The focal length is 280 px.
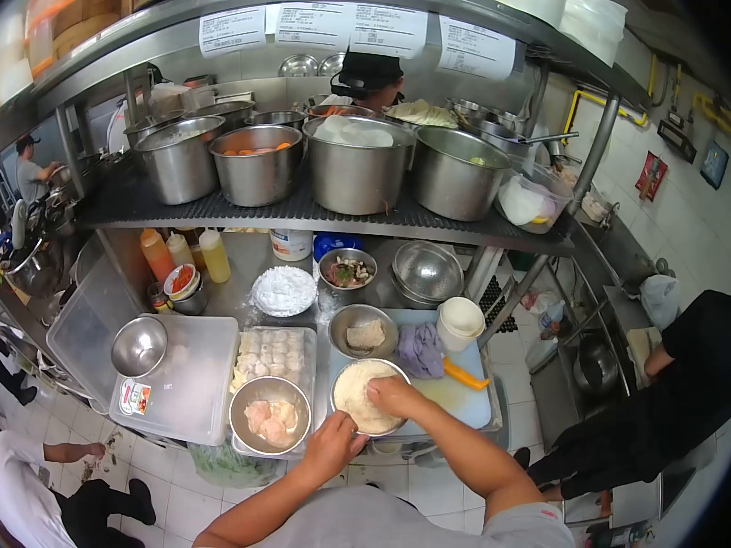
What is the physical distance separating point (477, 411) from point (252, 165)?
2.224 ft

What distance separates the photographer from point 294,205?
388 mm

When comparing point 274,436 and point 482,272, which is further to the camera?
point 482,272

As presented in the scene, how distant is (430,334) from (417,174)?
41.7 cm

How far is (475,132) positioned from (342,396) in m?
0.554

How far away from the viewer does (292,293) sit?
0.735 metres

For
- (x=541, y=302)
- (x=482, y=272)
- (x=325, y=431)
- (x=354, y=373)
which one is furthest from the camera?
(x=541, y=302)

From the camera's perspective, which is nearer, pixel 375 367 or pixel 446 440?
pixel 446 440

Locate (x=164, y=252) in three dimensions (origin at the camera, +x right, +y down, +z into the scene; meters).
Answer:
(-0.577, -0.063, 0.660)

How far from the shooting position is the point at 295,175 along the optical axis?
0.398m

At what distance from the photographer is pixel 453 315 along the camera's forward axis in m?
0.710

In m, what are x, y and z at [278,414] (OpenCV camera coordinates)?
(-0.168, 0.278, 0.488)

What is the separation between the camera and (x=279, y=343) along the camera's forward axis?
609 millimetres

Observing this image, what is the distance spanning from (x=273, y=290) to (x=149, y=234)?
0.398 m

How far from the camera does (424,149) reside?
37.4cm

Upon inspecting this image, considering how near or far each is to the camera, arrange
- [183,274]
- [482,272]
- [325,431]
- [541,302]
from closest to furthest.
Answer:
[325,431], [183,274], [482,272], [541,302]

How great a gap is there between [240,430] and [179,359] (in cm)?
22.4

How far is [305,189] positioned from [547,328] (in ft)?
6.659

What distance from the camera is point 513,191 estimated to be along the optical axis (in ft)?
1.295

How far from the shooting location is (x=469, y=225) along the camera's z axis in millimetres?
401

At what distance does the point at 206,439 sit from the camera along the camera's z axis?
421 mm

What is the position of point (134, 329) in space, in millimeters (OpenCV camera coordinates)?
(-507, 124, 459)

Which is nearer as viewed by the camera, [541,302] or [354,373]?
[354,373]
